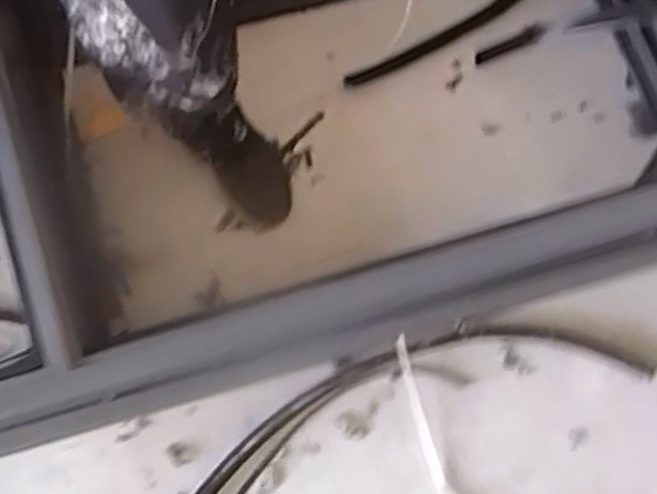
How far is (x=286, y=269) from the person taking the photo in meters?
1.083

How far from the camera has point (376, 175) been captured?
45.90 inches

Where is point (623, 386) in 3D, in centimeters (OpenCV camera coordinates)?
(41.2, 20.3, 109.9)

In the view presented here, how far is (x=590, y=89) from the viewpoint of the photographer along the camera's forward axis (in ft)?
4.020

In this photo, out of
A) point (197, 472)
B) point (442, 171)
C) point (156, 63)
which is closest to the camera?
point (156, 63)

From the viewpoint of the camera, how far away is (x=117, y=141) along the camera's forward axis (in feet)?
3.677

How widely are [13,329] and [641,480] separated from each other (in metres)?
0.914

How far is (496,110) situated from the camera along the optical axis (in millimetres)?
1217

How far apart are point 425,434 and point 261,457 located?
232 millimetres

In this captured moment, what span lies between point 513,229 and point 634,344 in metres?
0.235

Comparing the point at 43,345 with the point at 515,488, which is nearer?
the point at 43,345

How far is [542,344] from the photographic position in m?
1.088

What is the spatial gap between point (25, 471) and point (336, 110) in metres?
0.715

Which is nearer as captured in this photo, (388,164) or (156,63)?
(156,63)

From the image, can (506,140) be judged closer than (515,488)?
No

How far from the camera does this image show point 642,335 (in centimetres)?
111.1

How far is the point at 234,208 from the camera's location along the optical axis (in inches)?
41.19

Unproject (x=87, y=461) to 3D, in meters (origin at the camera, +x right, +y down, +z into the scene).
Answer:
(-0.338, 0.301, 0.954)

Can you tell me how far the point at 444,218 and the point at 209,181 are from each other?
37.0cm

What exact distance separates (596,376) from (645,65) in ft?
1.630

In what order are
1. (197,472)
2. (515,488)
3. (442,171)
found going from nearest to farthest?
(197,472) → (515,488) → (442,171)

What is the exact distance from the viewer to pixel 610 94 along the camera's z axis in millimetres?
1227

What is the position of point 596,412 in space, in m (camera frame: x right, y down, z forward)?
(0.375, 0.241, 1.095)
